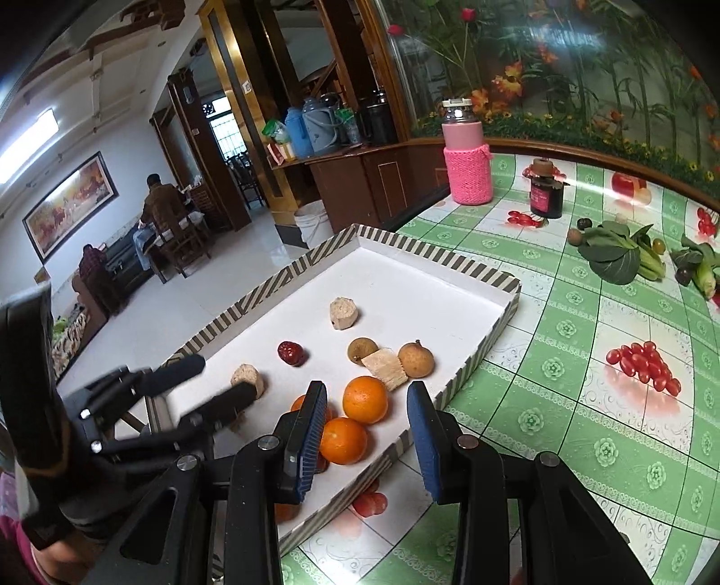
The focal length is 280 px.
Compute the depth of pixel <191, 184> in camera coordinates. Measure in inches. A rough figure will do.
132 inches
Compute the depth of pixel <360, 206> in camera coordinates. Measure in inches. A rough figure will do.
59 inches
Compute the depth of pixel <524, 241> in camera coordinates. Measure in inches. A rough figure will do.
12 inches
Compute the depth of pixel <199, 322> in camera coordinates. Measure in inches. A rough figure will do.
73 inches
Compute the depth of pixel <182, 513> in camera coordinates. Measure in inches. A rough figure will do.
2 inches
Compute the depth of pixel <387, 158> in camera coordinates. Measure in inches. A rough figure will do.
50 inches
